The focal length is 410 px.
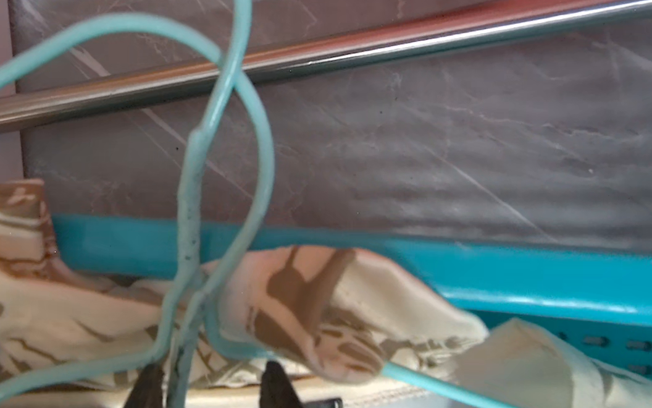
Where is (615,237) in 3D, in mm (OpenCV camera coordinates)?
(114, 10, 211)

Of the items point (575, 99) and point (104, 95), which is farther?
point (575, 99)

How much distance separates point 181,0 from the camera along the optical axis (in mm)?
192

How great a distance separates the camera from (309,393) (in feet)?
0.488

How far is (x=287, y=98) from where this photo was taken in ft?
0.653

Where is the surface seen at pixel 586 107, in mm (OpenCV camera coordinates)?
(105, -40, 207)

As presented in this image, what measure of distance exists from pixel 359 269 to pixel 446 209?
127 mm

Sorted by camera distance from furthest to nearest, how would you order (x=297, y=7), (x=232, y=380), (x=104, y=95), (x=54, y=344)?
(x=297, y=7)
(x=104, y=95)
(x=232, y=380)
(x=54, y=344)

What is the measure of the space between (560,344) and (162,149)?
173 mm

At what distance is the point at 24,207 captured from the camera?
0.080 m

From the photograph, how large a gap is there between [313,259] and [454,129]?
0.136m

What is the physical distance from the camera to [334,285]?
0.087 meters

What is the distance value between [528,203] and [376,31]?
99 mm

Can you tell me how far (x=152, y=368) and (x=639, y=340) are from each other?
0.628 ft

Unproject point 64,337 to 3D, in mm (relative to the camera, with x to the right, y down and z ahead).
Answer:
(-62, 30, 90)

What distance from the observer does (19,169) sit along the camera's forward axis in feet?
0.610

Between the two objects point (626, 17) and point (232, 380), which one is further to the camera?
point (626, 17)

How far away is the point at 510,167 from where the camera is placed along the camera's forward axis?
0.680ft

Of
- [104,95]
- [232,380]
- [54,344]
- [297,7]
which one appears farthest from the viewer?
[297,7]

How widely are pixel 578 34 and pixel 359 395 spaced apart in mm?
167

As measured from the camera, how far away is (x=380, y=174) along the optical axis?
0.205 m

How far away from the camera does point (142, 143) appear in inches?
7.74
